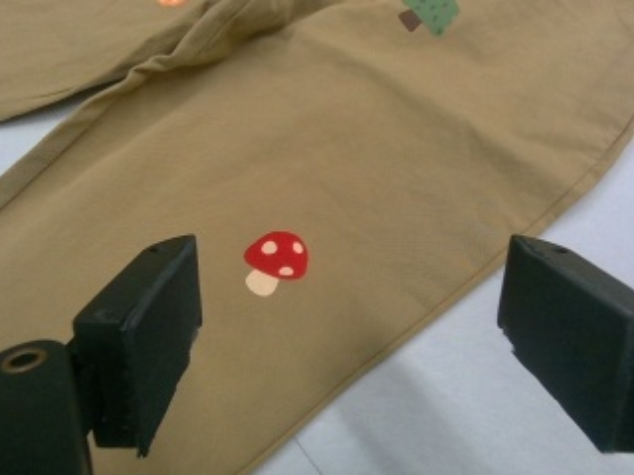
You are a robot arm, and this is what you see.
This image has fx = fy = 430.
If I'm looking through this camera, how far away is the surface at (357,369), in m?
Roughly 0.15 metres from the viewpoint.
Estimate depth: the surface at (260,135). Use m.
The camera is 0.19 metres from the surface at (260,135).
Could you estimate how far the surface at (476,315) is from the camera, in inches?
Maybe 6 inches.
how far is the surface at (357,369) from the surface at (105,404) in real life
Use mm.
The distance is about 92 millimetres.
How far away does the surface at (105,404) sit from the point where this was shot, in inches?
The camera is 3 inches from the surface at (105,404).
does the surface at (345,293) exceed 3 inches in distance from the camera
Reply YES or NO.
YES
